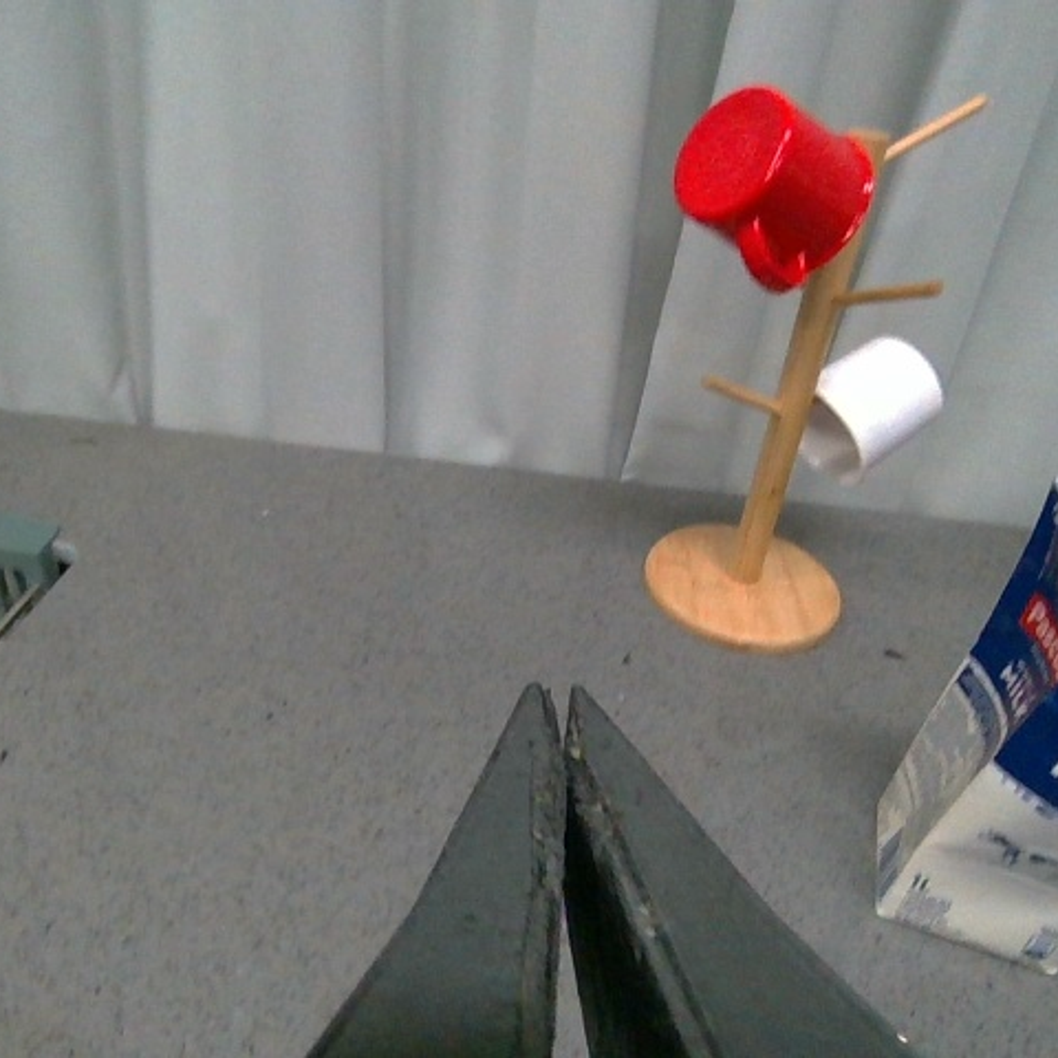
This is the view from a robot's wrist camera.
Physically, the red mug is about 4 inches in length.
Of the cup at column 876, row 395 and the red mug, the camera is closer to the red mug.
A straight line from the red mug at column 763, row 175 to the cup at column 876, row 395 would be 7 inches long.
